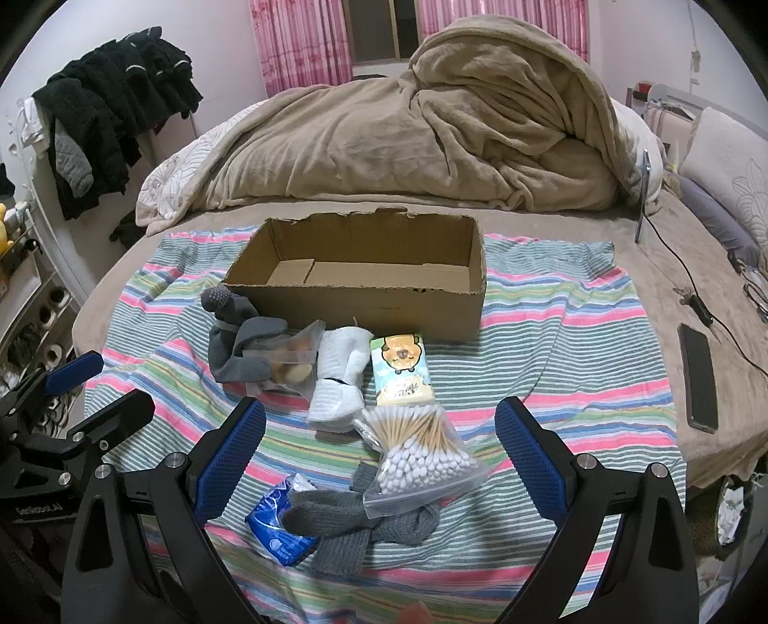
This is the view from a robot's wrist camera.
1. Tell me the width of the cartoon bear in the real world.
(a) 3 centimetres
(b) 7 centimetres
a
2. Which one is deeper in the image, the brown cardboard box seen at <388, 269> or the heaped beige plush blanket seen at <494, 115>?
(a) the heaped beige plush blanket
(b) the brown cardboard box
a
